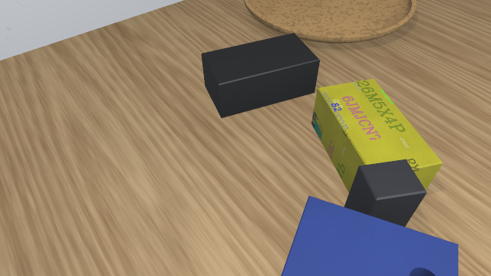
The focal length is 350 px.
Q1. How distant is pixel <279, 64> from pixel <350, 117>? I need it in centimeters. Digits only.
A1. 7.8

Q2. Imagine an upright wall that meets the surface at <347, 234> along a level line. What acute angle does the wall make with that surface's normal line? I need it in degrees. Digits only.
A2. 0

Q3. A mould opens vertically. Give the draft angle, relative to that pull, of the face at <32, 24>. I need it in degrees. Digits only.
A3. 0

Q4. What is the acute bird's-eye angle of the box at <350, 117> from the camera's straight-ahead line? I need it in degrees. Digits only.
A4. 13

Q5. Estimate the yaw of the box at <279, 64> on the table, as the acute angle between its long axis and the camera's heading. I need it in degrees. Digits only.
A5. 69

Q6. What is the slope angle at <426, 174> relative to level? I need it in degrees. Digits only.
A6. 90

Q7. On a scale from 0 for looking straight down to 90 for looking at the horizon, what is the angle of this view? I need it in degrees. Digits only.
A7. 43

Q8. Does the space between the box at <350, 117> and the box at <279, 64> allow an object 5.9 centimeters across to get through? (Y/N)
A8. N

